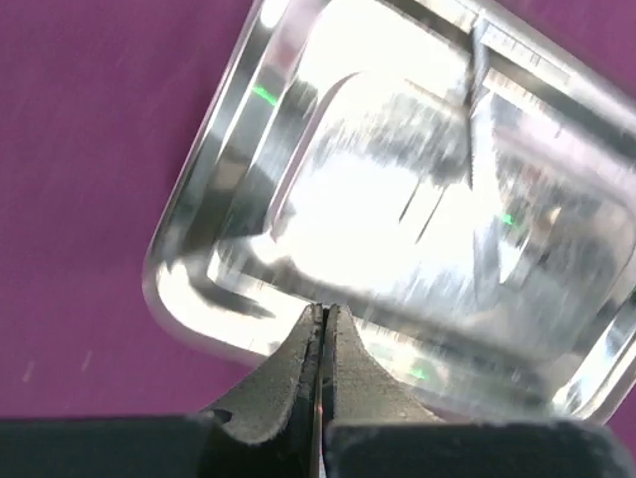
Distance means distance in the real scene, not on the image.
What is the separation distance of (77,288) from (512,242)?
0.182 m

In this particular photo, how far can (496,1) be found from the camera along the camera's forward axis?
17.9 cm

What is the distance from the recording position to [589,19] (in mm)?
186

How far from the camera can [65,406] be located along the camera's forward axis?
214mm

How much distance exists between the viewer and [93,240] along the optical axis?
0.190m

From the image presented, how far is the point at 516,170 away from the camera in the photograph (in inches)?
8.06

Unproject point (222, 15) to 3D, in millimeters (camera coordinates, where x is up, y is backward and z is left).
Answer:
(76, -168, 32)

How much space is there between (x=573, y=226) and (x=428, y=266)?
0.071 m

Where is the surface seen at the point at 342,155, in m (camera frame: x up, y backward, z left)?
(0.033, -0.192, -0.010)

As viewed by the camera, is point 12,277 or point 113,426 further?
point 12,277

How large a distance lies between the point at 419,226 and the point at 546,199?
60mm

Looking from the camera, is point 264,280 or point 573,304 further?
point 573,304

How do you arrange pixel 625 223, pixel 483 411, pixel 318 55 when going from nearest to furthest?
pixel 318 55, pixel 625 223, pixel 483 411

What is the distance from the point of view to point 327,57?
17.8cm

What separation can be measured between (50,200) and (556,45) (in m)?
0.202

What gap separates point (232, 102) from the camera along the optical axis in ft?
0.587

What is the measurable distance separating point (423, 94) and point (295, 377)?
0.134m

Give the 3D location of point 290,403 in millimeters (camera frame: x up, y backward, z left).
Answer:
(-26, -79, 4)

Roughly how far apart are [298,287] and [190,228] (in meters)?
0.050

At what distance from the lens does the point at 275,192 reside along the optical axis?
0.193 m

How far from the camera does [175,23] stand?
6.59 inches

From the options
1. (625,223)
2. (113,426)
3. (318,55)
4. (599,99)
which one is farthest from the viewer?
(625,223)
